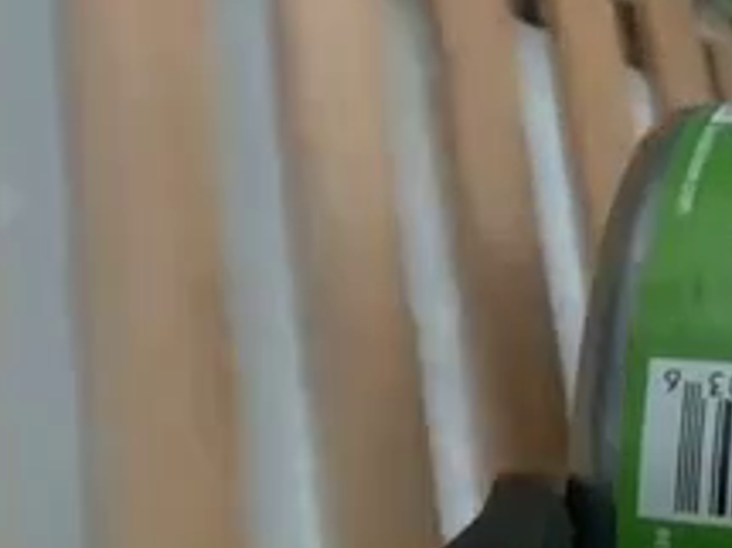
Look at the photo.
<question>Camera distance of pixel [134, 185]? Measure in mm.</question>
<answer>125</answer>
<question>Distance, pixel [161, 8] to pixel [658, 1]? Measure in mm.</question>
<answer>105</answer>
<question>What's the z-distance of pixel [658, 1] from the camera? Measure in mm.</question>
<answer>202</answer>
